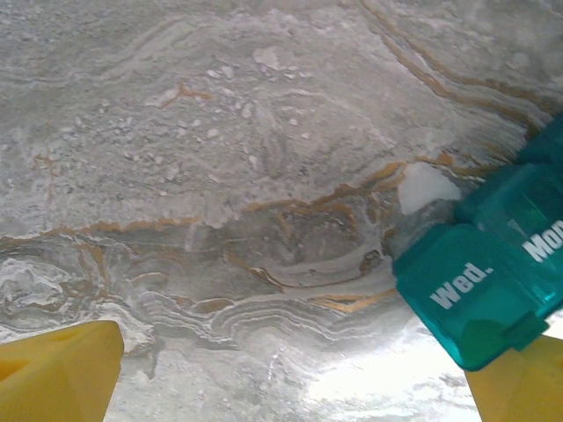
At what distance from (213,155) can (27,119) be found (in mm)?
82

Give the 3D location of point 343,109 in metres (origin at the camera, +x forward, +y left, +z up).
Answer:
(0.128, -0.021, 0.038)

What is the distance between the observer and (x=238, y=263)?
13.7 centimetres

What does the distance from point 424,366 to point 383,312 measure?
2.6 cm

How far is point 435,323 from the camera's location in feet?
0.34

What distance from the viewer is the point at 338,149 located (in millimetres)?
129

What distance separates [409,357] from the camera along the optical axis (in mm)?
132

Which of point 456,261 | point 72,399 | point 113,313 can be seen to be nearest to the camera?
point 72,399

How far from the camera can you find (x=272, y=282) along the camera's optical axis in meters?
0.14

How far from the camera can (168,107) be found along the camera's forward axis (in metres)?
0.14

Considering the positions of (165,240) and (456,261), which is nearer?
(456,261)

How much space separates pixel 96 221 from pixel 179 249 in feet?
0.12

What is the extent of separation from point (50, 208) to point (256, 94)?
10.0 cm

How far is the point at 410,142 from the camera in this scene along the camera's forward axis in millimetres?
126

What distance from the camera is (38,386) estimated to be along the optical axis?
6.3 cm

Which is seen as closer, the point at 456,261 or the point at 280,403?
the point at 456,261

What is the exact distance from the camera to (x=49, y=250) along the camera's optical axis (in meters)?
0.15

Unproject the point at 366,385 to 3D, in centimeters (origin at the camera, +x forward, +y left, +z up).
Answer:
(13.5, -3.2, -6.8)

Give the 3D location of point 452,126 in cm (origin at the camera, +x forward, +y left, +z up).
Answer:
(12.4, -6.0, 3.1)

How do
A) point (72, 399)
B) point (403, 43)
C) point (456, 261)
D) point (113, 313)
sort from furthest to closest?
point (113, 313) > point (403, 43) > point (456, 261) > point (72, 399)

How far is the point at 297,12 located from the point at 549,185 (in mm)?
102

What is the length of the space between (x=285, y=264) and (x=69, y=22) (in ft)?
0.43
